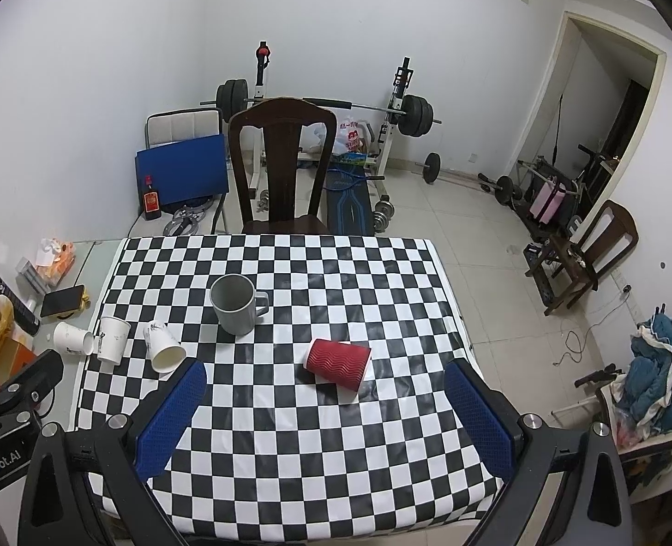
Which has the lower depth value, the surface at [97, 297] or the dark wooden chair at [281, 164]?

surface at [97, 297]

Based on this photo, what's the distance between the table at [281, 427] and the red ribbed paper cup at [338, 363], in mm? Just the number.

158

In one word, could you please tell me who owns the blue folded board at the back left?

Unknown

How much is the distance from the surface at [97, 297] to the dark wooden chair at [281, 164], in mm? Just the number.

844

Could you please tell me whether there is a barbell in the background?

Yes, there is a barbell on a rack in the background.

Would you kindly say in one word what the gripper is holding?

Nothing

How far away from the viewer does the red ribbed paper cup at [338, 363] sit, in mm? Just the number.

474

